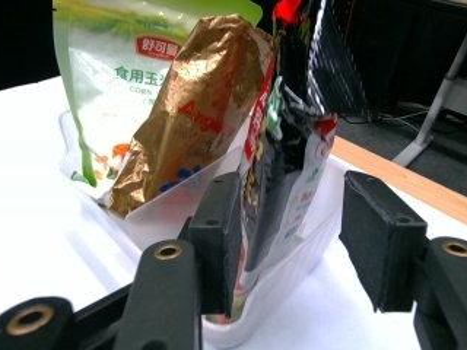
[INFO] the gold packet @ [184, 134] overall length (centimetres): 14.4
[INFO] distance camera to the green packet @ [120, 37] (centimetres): 25.6
